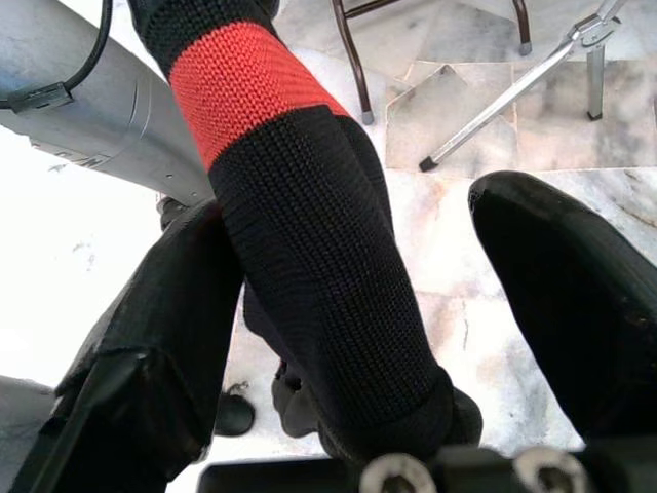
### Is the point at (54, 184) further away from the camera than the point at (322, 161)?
yes

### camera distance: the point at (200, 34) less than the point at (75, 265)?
yes

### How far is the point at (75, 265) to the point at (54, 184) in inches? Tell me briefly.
approx 8.0in

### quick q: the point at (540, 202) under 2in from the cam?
no

